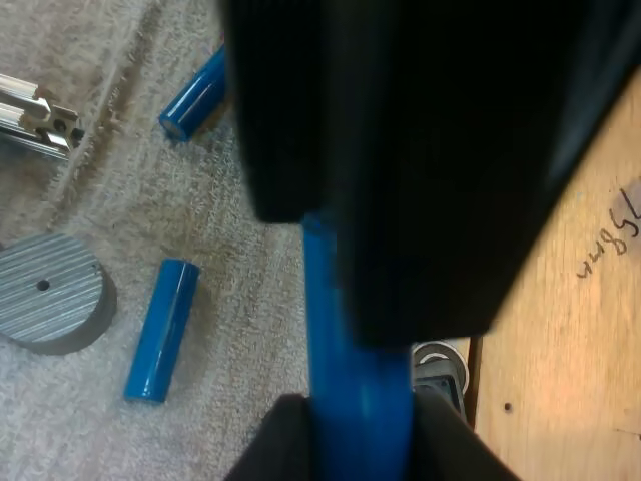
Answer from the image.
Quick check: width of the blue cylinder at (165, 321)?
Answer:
1.7 cm
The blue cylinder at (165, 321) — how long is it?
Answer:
6.4 cm
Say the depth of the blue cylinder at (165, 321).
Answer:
27.8 cm
